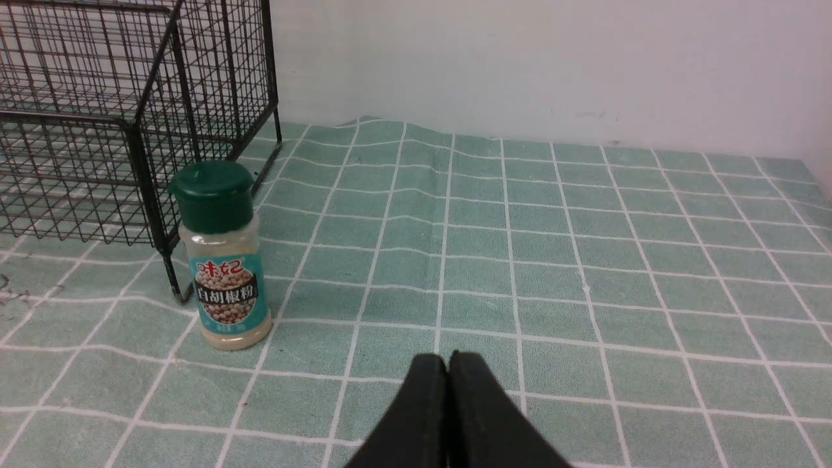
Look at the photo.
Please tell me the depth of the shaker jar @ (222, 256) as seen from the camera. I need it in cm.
30.1 centimeters
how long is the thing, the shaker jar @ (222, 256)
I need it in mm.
107 millimeters
